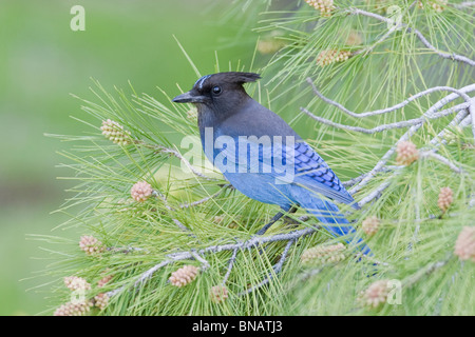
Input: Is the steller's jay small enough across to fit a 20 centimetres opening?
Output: yes
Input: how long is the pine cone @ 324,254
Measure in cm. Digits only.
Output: 4
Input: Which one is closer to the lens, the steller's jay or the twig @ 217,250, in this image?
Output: twig
